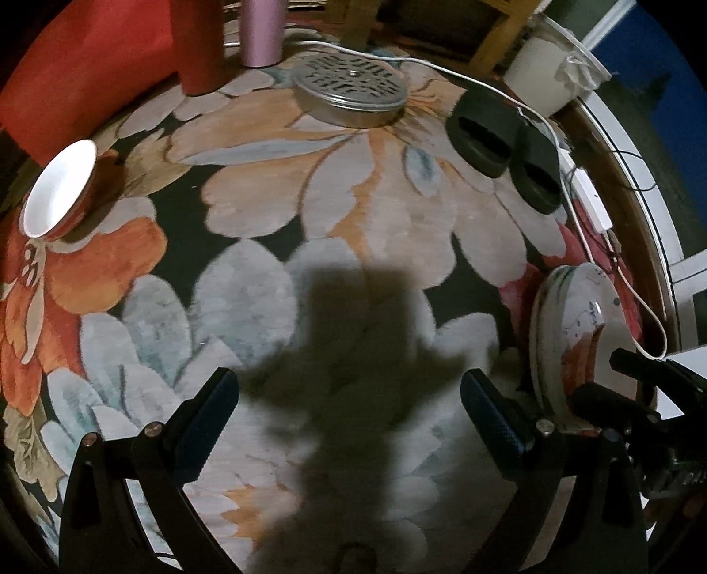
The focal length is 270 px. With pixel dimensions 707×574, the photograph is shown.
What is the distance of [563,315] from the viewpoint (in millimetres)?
188

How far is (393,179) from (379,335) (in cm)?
15.4

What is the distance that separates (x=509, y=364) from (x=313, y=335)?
0.19 meters

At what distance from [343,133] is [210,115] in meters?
0.16

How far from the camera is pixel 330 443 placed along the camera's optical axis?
0.18 m

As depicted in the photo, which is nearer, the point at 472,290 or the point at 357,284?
the point at 357,284

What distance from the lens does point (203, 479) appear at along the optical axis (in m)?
0.15

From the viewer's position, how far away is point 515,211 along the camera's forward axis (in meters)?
0.29

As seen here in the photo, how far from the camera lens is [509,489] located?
193 mm

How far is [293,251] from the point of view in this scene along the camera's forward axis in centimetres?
20.8

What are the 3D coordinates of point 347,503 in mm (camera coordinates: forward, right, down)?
(166, -3, 162)

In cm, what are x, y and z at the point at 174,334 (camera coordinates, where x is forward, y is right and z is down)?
(17.0, -13.2, 3.0)

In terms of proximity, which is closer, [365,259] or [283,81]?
[365,259]

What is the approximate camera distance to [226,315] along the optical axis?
0.18 m

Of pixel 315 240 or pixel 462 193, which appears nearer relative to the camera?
pixel 315 240

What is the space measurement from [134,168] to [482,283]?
37.5 cm

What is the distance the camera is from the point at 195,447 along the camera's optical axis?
2.71 inches

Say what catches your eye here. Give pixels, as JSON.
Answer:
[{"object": "bowl", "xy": [59, 188]}]
